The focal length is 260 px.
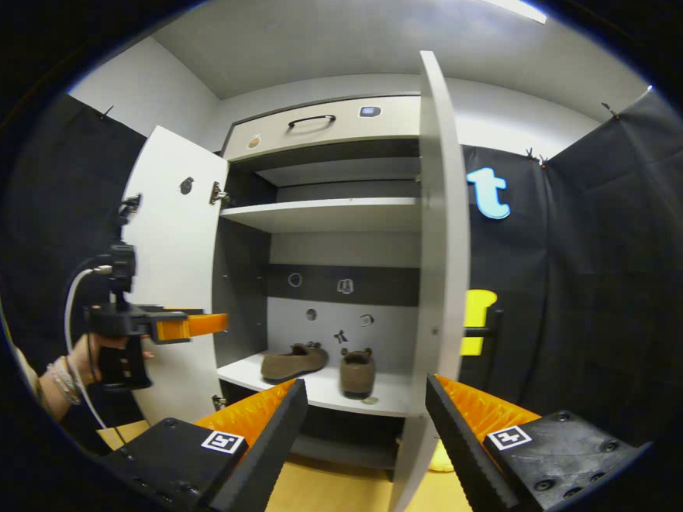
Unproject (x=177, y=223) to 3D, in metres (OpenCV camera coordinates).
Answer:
(-0.347, -0.082, 0.436)

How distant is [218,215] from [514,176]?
1254 millimetres

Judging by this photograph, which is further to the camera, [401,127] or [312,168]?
[312,168]

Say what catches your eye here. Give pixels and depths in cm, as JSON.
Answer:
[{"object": "drawer", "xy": [323, 128], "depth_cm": 49.7}]

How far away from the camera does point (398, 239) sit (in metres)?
0.718

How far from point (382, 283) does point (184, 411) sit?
0.665 meters

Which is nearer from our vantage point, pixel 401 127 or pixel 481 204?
pixel 401 127

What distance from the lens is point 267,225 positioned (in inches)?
27.24

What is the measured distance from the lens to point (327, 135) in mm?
491

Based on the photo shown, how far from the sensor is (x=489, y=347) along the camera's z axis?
83.0cm

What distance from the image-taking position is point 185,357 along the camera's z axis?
0.422m

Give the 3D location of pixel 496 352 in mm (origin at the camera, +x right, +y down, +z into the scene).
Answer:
(653, 459, 821)

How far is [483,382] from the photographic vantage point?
80.3 cm

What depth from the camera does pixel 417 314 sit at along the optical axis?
0.667 m

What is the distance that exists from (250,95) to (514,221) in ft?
7.192

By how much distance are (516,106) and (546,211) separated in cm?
99.0

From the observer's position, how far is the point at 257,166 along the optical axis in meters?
0.618
